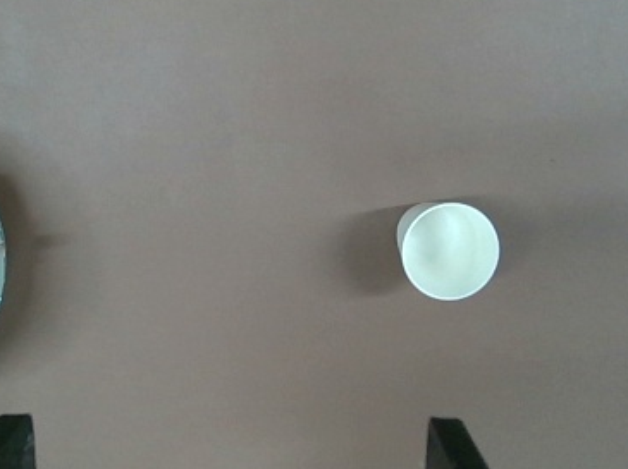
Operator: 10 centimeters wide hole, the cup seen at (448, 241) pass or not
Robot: yes
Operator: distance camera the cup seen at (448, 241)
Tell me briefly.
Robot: The distance from the camera to the cup seen at (448, 241) is 57.3 centimeters.
